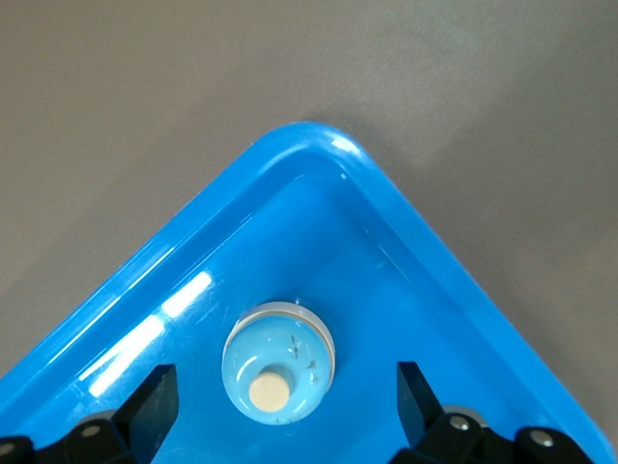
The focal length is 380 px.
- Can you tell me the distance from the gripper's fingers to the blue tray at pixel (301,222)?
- ~8.3 centimeters
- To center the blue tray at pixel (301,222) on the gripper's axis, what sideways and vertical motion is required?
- right by 0.6 centimeters, up by 6.0 centimeters
